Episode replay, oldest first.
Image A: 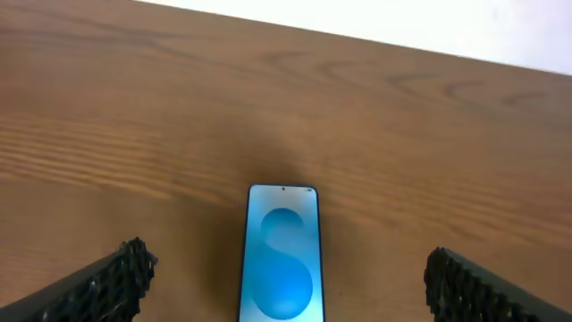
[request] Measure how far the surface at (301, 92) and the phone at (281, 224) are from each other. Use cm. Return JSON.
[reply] {"value_cm": 20.6}
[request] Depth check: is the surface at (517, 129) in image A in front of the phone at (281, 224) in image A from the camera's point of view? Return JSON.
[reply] {"value": false}
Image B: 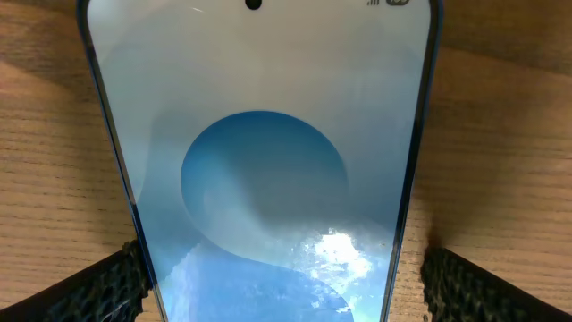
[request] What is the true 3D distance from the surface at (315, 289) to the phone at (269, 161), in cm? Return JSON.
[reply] {"value_cm": 4.6}
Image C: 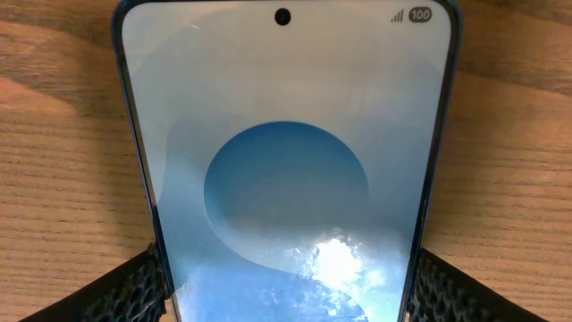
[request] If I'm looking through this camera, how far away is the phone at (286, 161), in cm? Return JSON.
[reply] {"value_cm": 7.5}
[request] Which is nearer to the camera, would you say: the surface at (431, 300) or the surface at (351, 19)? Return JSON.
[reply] {"value": "surface at (351, 19)"}
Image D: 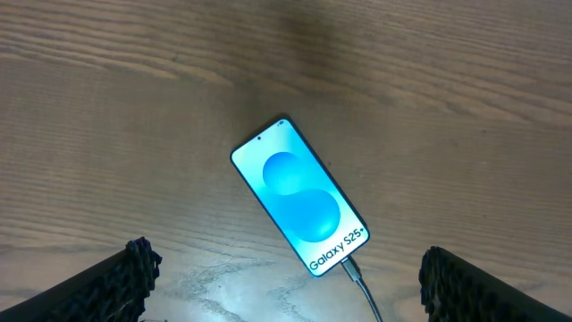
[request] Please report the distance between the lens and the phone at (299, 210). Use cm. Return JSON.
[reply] {"value_cm": 29.8}
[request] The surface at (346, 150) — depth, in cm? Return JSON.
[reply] {"value_cm": 31.6}
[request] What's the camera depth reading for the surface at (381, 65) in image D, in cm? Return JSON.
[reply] {"value_cm": 32.8}
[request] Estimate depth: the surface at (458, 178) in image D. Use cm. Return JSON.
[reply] {"value_cm": 32.3}
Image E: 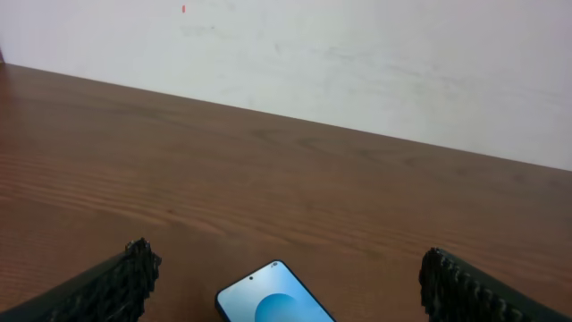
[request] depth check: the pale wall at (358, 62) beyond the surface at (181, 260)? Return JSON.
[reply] {"value": true}
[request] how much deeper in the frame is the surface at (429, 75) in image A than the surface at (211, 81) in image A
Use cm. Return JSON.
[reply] {"value_cm": 7.4}
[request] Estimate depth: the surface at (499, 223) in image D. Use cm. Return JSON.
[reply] {"value_cm": 32.1}
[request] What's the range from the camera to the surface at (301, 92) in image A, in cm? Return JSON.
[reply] {"value_cm": 41.6}
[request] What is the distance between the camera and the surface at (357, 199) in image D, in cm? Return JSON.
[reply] {"value_cm": 31.2}
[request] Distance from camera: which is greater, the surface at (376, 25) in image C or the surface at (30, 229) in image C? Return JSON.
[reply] {"value": "surface at (30, 229) in image C"}
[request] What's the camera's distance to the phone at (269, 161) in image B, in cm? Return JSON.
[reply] {"value_cm": 7.3}
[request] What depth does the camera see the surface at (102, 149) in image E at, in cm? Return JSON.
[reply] {"value_cm": 39.6}
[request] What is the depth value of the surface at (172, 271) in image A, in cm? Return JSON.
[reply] {"value_cm": 26.4}
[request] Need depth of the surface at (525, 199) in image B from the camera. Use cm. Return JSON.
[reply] {"value_cm": 8.5}
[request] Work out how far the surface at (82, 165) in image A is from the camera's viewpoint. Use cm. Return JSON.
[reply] {"value_cm": 30.9}
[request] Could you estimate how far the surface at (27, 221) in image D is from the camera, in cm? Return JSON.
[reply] {"value_cm": 28.7}
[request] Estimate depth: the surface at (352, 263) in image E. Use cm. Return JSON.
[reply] {"value_cm": 31.5}
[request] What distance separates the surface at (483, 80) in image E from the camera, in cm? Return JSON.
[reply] {"value_cm": 57.5}
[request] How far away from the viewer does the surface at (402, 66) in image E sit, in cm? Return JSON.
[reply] {"value_cm": 56.2}
